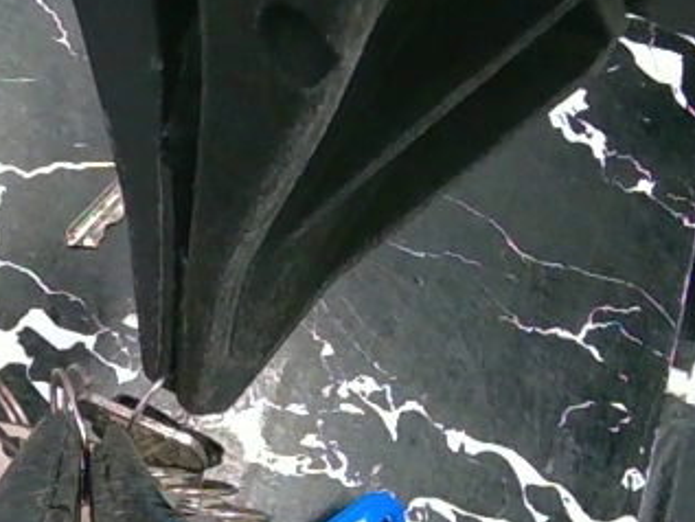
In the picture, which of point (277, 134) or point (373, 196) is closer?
point (277, 134)

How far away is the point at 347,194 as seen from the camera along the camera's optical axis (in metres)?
0.128

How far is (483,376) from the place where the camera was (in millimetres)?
268

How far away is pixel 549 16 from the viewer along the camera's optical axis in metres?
0.122

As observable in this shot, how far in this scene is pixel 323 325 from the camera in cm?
25.1

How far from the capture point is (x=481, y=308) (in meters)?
0.275

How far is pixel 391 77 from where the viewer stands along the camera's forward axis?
0.409 ft

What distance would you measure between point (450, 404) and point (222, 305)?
5.70 inches

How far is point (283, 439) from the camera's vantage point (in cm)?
23.6

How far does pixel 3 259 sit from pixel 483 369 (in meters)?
0.130

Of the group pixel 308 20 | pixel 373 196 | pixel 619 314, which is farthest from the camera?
pixel 619 314

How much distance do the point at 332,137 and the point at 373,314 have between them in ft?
0.453

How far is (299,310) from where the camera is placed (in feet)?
0.483

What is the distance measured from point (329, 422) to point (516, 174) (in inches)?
3.88

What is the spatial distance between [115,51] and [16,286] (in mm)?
126

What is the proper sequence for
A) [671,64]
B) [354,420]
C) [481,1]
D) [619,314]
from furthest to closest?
[671,64] > [619,314] > [354,420] > [481,1]

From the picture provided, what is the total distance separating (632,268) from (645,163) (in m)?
0.036

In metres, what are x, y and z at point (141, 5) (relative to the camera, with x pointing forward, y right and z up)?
(0.099, -0.021, 0.027)

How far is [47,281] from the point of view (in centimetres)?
22.2

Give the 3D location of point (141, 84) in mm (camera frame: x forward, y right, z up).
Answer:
(107, -23, 20)

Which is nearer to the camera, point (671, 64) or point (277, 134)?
point (277, 134)

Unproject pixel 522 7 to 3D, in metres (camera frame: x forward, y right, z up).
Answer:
(0.122, 0.019, 0.029)

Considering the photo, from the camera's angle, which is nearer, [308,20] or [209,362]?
[308,20]
